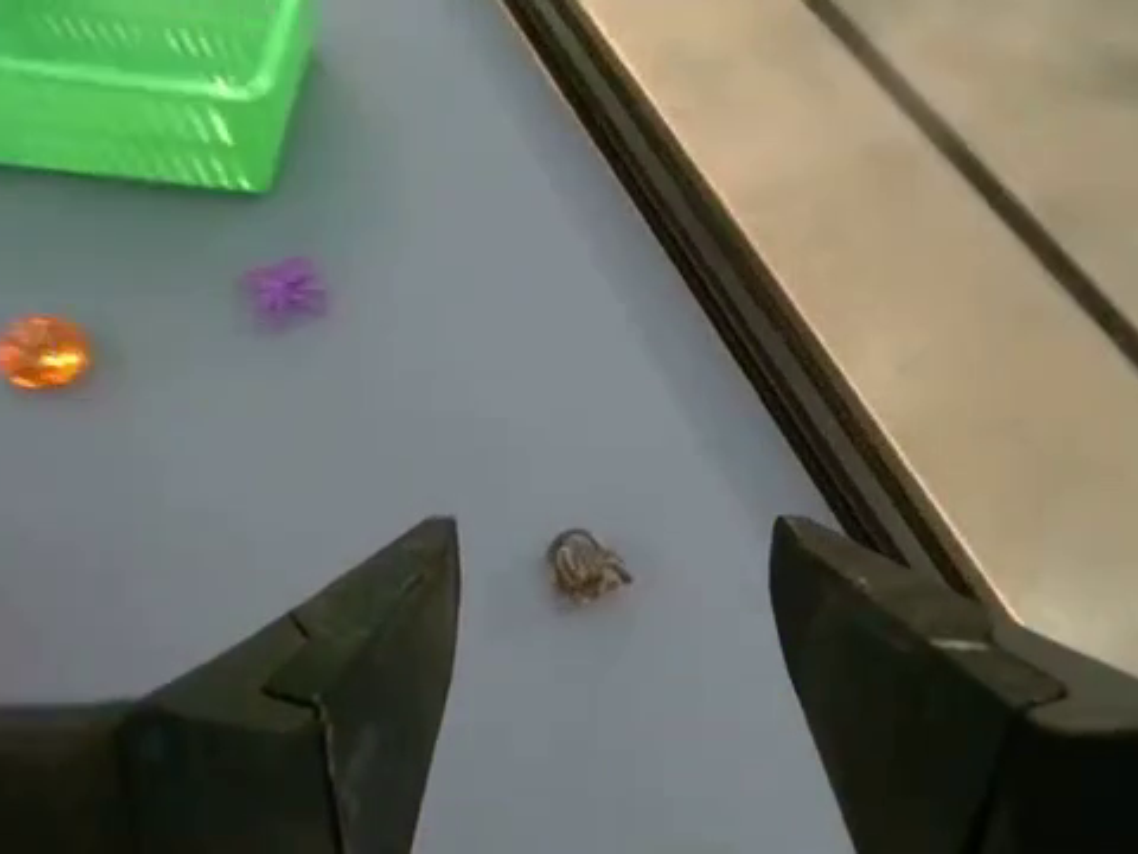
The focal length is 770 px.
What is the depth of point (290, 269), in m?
0.272
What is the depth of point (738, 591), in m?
0.236
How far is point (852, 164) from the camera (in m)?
1.519
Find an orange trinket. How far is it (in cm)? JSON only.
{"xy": [41, 354], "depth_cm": 24.2}
